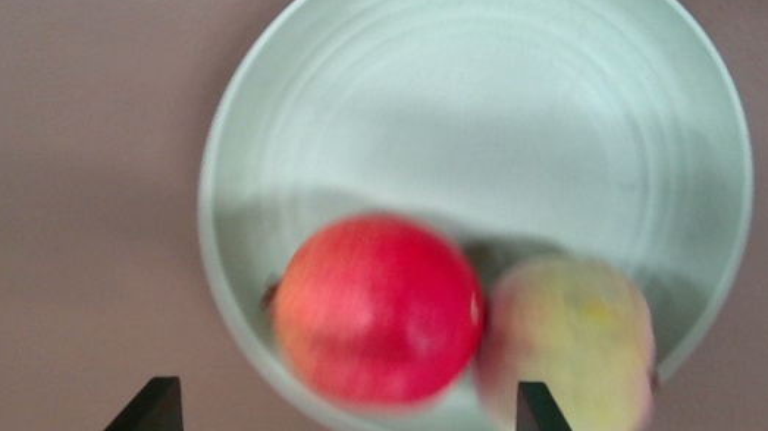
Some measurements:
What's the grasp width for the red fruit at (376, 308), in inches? 3.0 in.
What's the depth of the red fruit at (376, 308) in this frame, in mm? 197 mm.
